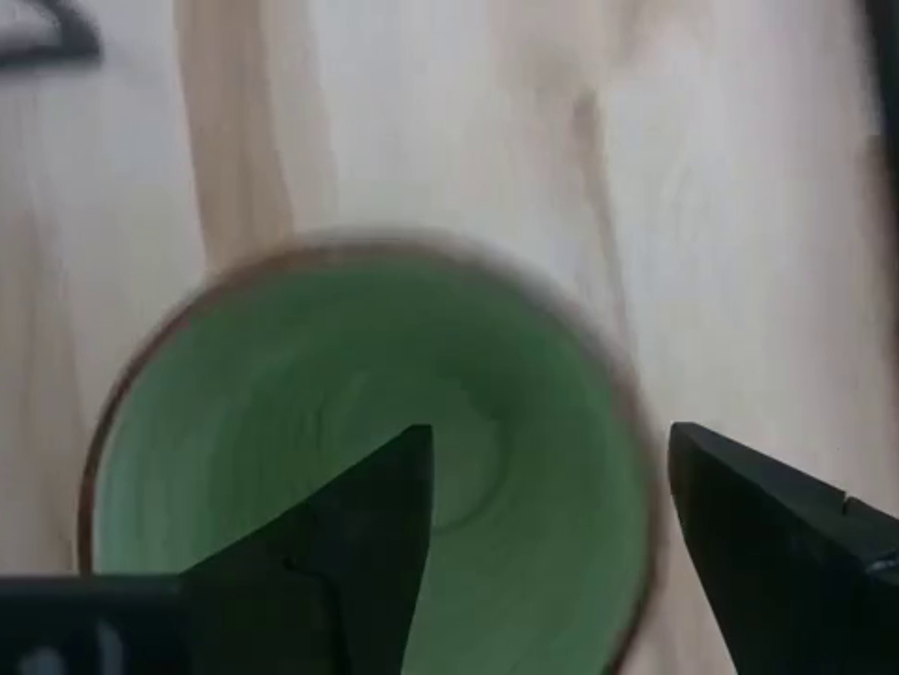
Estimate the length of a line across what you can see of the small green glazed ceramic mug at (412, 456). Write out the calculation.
Real span ~ 17.7 cm
Edge pixels: (128, 368), (654, 531)
Span in the image = sqrt((654 - 128)**2 + (531 - 368)**2) = 551 px
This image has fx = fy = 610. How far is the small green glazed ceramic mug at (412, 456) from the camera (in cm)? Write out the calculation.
Depth = focal length * real span / span in the image = 610 * 17.7 / 551 = 19.6 cm
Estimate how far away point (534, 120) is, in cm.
20.0
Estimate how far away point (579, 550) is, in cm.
19.3
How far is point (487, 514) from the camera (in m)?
0.193
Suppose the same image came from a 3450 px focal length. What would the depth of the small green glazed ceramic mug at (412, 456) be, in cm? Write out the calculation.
Depth = focal length * real span / span in the image = 3450 * 17.7 / 551 = 110.8 cm
